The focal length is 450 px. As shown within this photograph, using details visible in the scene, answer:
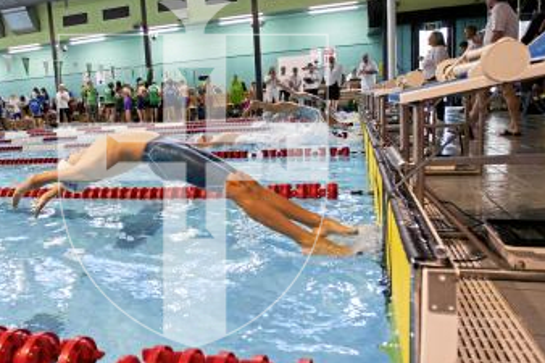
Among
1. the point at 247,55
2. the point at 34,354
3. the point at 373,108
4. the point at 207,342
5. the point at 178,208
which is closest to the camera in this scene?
the point at 34,354

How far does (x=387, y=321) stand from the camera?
2.26m

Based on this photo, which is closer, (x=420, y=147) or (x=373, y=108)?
(x=420, y=147)

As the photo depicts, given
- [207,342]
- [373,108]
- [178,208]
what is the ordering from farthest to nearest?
[373,108] > [178,208] > [207,342]

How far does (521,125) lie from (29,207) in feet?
22.1

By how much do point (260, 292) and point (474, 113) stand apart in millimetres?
2589

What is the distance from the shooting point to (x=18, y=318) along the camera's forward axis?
2265 mm

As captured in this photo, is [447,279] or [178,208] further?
[178,208]

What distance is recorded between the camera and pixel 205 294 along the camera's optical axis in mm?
2604

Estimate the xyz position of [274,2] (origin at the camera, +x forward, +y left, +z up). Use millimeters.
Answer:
(14312, -8, 5679)

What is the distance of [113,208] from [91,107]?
10.8 m

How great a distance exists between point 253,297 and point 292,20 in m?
13.4

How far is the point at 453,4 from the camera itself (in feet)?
43.9

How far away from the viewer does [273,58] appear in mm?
14799

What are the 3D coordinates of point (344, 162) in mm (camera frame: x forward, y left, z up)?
(6376, -916, 272)

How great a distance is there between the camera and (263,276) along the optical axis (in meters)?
2.79

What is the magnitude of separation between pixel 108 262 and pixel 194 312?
0.98 meters

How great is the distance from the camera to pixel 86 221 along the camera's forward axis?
399cm

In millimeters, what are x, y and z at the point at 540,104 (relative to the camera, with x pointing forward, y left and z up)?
(9328, -4833, 1459)

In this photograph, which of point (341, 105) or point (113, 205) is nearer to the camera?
point (113, 205)

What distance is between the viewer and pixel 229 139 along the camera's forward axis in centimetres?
801

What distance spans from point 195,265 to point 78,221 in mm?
1623

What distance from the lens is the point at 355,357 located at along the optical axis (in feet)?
6.58
